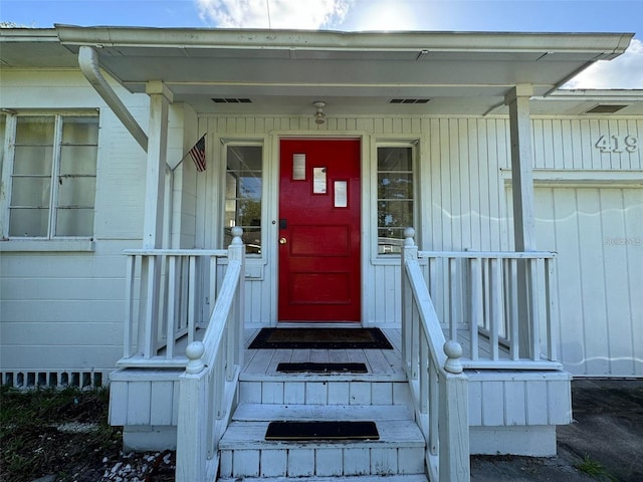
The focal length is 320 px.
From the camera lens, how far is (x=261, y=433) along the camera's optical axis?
1688mm

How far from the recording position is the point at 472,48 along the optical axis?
185cm

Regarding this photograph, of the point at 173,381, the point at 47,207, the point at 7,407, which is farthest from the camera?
the point at 47,207

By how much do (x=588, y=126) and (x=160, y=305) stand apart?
4.16 meters

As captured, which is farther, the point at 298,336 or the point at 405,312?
the point at 298,336

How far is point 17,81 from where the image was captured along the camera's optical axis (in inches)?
113

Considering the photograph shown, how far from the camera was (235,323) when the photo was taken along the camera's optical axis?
6.44 feet

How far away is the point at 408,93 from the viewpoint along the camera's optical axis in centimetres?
233

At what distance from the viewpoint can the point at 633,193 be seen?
3.34 metres

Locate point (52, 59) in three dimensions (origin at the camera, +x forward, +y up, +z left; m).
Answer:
(2.72, 1.52, 2.26)

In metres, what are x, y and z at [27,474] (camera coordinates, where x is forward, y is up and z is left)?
(1.80, -1.30, 1.63)

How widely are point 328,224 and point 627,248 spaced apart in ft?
10.2

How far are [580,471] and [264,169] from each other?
3159 millimetres

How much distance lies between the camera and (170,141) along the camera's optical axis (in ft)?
9.29

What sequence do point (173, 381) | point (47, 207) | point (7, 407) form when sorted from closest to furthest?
point (173, 381)
point (7, 407)
point (47, 207)

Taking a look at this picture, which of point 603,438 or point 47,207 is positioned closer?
point 603,438

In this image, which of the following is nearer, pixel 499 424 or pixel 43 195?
pixel 499 424

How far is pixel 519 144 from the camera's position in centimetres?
214

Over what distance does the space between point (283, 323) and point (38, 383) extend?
211 centimetres

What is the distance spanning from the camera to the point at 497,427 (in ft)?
6.64

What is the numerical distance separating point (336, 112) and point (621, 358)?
3.74 m

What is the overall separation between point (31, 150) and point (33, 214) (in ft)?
1.95

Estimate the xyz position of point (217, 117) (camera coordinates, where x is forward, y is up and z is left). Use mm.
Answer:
(3162, 1203, 1016)
